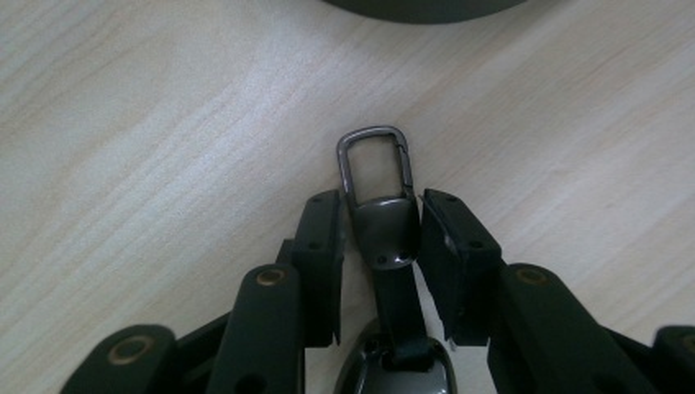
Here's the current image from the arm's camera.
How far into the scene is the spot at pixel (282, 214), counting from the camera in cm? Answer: 11.2 centimetres.
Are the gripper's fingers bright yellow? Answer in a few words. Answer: No, they are dark.
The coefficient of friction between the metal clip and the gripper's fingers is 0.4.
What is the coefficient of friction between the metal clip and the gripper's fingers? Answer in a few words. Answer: It is 0.4.
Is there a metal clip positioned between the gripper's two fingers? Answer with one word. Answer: Yes
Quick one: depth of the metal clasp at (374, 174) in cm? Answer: 11.3 centimetres.
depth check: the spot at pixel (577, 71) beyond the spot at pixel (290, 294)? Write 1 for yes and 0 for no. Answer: 1
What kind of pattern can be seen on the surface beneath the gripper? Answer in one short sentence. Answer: It has a pale wood-grain pattern with streaks running diagonally.
